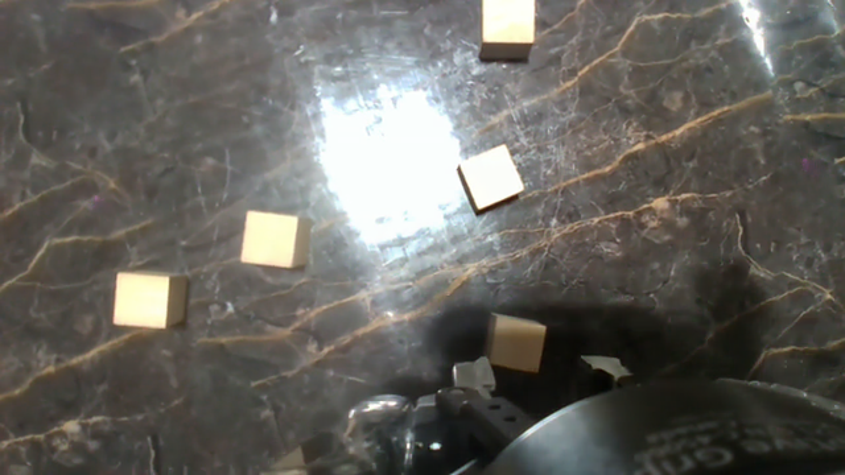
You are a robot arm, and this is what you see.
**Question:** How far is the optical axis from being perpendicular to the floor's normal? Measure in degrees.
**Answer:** approximately 90 deg

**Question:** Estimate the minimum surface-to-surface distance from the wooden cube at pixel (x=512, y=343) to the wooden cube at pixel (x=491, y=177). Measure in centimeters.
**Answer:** approximately 4.0 centimetres

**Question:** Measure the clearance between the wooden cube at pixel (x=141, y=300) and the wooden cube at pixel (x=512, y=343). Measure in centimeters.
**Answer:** approximately 11.9 centimetres

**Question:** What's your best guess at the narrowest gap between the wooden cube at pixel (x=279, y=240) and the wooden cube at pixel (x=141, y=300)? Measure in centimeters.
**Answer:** approximately 2.6 centimetres

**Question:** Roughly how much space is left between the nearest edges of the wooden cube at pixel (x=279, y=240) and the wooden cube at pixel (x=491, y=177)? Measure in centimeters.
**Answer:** approximately 6.2 centimetres

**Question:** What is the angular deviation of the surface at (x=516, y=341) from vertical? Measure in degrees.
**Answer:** approximately 83 deg

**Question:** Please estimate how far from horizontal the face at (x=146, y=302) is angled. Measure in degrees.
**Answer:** approximately 0 deg

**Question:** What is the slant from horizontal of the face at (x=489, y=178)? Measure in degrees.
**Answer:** approximately 2 deg

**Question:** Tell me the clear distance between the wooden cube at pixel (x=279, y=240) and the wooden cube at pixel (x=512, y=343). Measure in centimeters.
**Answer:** approximately 7.6 centimetres

